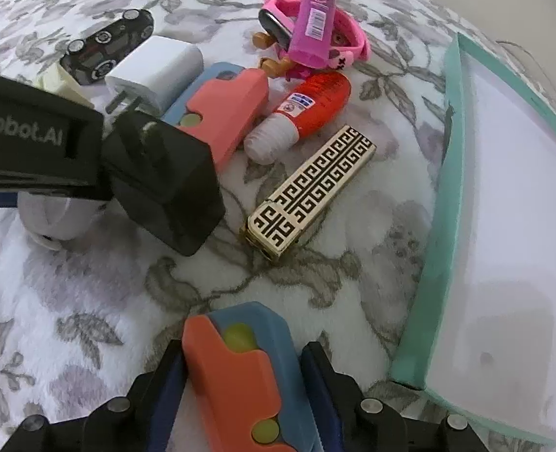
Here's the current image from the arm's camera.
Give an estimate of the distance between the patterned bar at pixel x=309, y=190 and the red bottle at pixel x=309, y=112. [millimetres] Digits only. 44
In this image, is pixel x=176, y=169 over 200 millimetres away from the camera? no
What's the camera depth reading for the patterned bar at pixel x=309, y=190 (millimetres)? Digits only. 131
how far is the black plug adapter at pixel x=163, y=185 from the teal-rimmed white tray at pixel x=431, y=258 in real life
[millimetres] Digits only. 122
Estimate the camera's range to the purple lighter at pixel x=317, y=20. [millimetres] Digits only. 130
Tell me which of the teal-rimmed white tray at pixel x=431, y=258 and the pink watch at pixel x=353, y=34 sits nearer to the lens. teal-rimmed white tray
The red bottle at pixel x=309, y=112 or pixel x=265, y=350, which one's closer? pixel x=265, y=350
